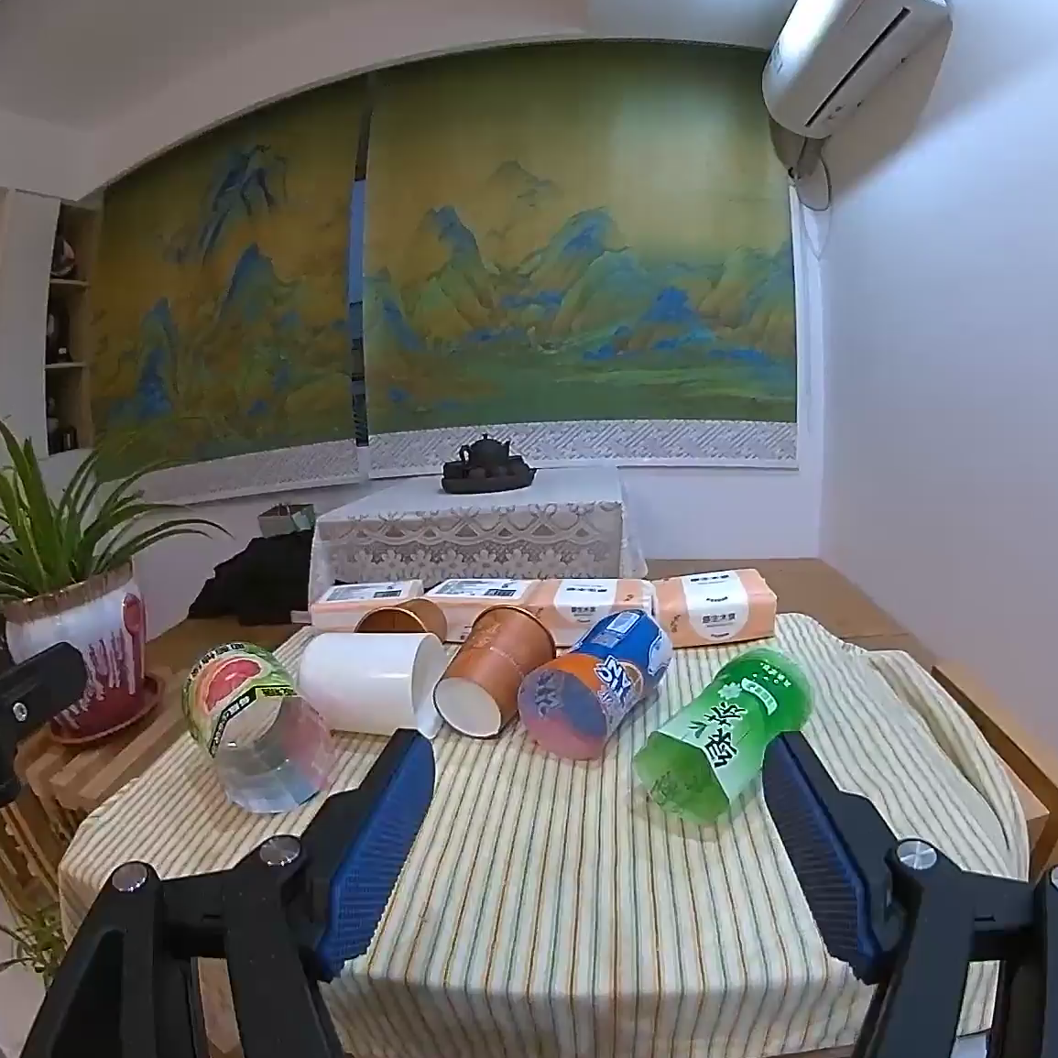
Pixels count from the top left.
[request] A crop window starts centred on the image; to move it farther from the white cup at <370, 683>, should it slide right or left?
[reply] right
[request] Sliding the camera sideways to get the green cup at <718, 734> out of the shot quickest, which way should it move, left or right?
[reply] left
[request] If a pan meant to centre the white cup at <370, 683> went the right way but far too far, which edge of the view would the white cup at <370, 683> drift toward, left or right?
[reply] right
[request] If the image were mistakenly rotated 180 degrees, which side of centre would the cut-down grapefruit-label cup at <251, 720> land on, left or right?
[reply] right
[request] If the cut-down grapefruit-label cup at <251, 720> and the brown paper cup at <496, 672> were swept leftward together in the camera's view, which of the brown paper cup at <496, 672> or the cut-down grapefruit-label cup at <251, 720> would be at the back, liable to be bumped from behind?
[reply] the brown paper cup
[request] Say the green cup at <718, 734> is blown leftward. Does it drift toward the edge or the middle of the image?
[reply] the middle
